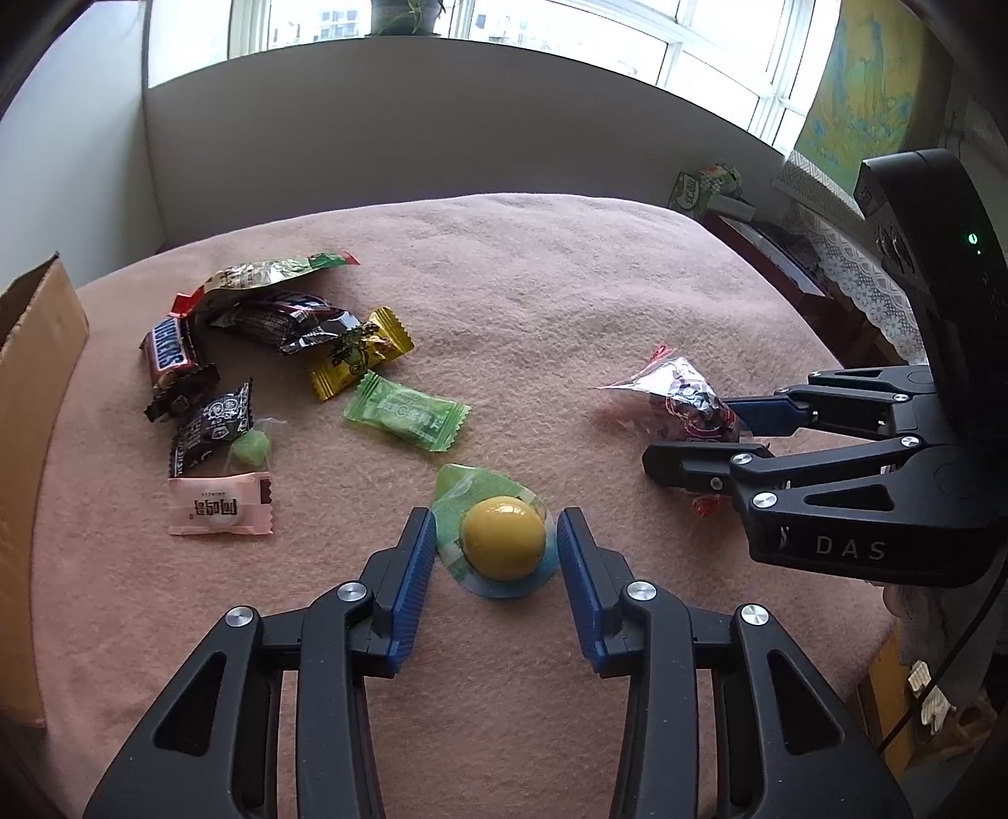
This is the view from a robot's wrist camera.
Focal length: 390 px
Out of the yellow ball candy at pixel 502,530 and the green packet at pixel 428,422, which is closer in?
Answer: The yellow ball candy.
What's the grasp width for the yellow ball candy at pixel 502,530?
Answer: 2.6 cm.
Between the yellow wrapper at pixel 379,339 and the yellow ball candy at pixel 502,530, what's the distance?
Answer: 10.0 cm.
